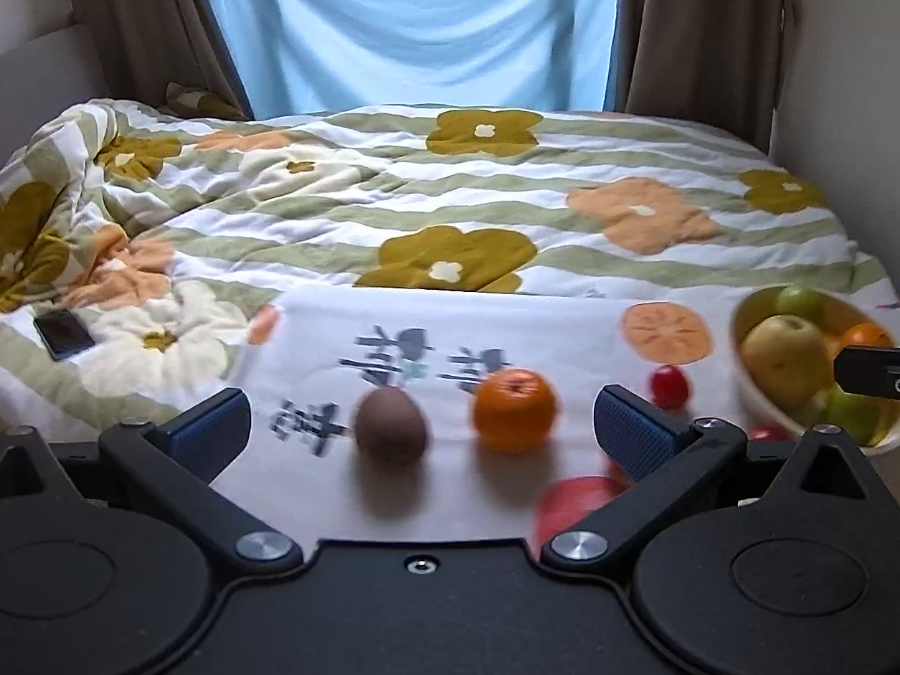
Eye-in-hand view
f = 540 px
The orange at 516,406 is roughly 54 mm across.
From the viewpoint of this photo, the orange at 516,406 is 325 mm away.
